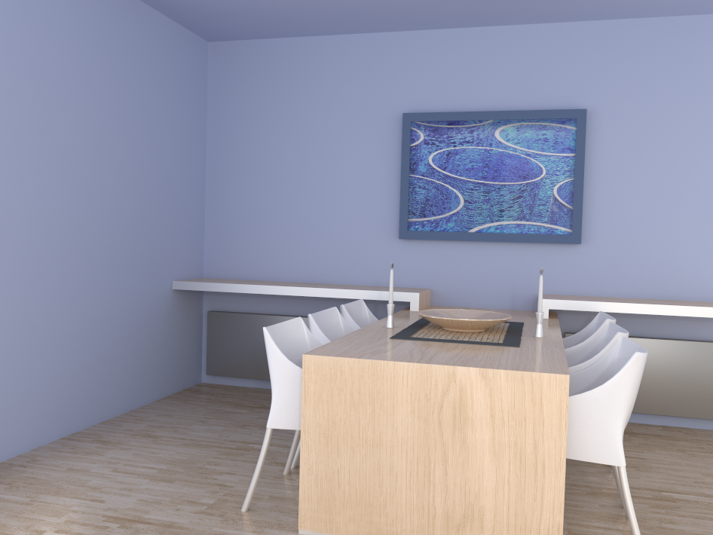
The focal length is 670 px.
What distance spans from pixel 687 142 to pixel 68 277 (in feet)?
12.9

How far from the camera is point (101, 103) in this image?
4.04 metres

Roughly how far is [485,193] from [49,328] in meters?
2.89

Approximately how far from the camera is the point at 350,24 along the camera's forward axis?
4.72 meters

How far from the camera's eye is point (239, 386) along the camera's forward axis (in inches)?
208

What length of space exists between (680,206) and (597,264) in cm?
64

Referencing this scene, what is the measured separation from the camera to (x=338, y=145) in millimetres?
4997

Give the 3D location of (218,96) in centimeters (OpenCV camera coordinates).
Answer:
(-108, -134, 525)

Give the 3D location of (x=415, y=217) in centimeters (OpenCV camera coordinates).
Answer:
(42, -36, 478)

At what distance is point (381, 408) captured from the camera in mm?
2546

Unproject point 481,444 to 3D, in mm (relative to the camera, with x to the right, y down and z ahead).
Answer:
(460, 651, 2445)

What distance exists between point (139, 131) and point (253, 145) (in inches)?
39.1

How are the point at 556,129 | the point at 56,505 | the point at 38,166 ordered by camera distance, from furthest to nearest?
the point at 556,129
the point at 38,166
the point at 56,505

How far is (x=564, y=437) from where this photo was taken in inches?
93.2

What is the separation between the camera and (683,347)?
4324 mm

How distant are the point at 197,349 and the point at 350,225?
157 centimetres

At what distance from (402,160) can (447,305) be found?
1088 mm

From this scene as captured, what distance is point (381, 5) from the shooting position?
14.2 feet

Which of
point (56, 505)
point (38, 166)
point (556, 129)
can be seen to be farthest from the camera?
point (556, 129)

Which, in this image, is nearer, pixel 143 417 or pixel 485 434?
pixel 485 434

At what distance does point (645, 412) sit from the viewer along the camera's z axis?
440 centimetres
